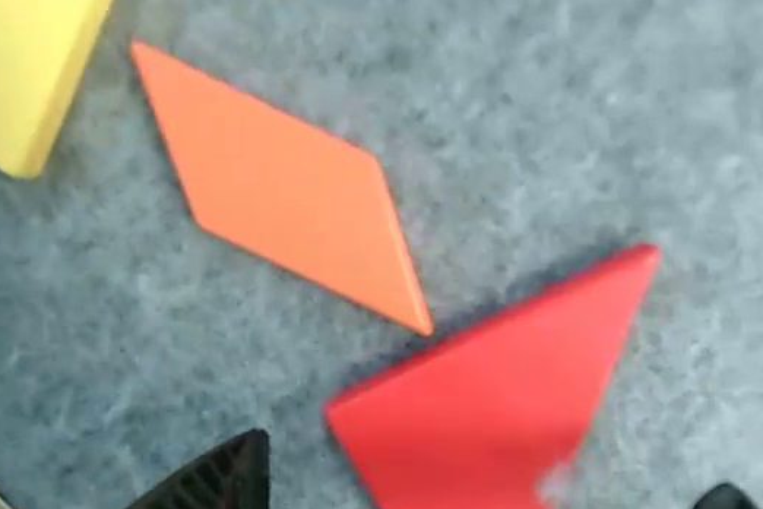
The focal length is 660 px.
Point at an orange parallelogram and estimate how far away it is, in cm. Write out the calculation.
Location: (284, 187)
Edges: (250, 251), (312, 125)
Apparent size = sqrt((312 - 250)^2 + (251 - 125)^2) = 140 px
True size: about 2.6 cm
Depth = focal length * true size / apparent size = 660 * 2.6 / 140 = 12.3 cm
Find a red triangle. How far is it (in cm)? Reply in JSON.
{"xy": [493, 416], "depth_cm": 12.7}
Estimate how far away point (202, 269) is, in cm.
13.5
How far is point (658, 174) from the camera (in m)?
0.120
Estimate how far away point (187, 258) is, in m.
0.135
